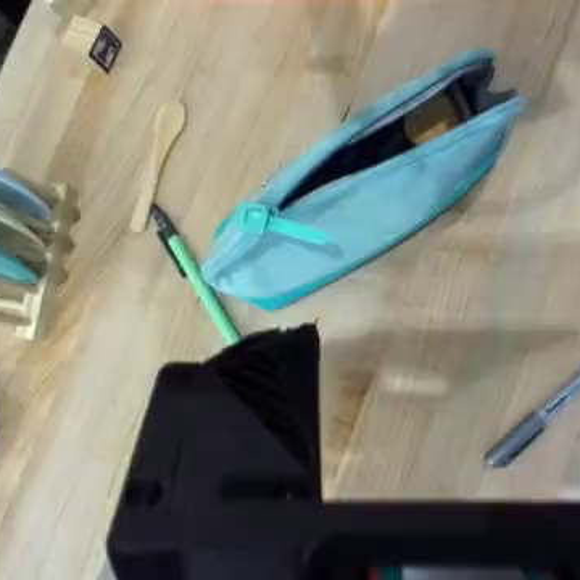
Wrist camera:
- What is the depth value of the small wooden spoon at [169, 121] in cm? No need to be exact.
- 47 centimeters
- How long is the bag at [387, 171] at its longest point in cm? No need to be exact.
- 22 centimeters
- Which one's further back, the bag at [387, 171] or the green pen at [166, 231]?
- the green pen
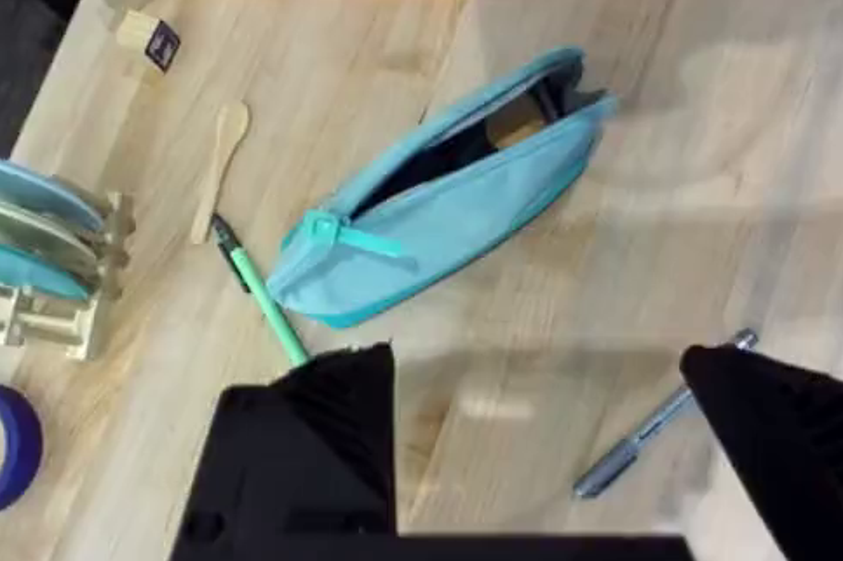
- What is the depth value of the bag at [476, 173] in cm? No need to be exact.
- 34 centimeters
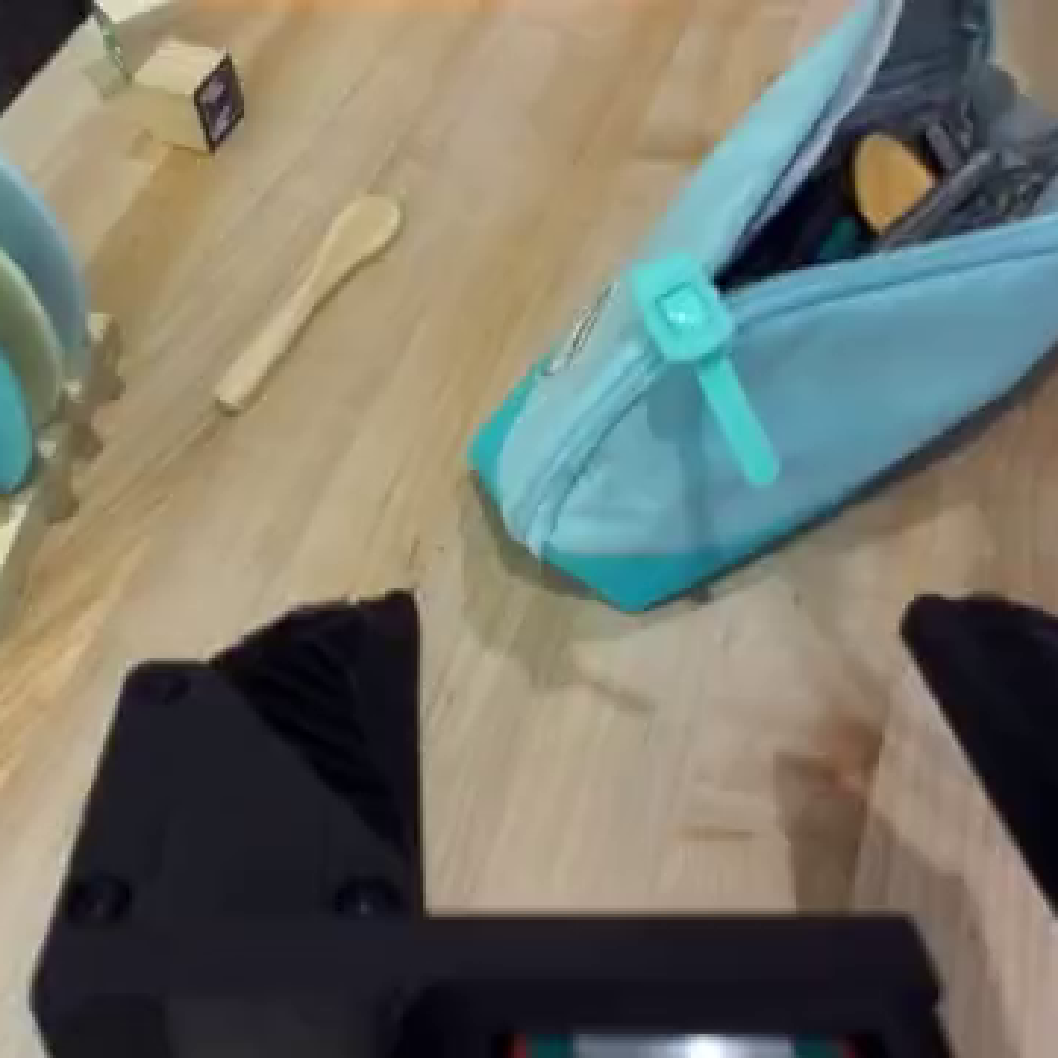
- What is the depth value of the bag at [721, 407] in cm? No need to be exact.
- 25 centimeters
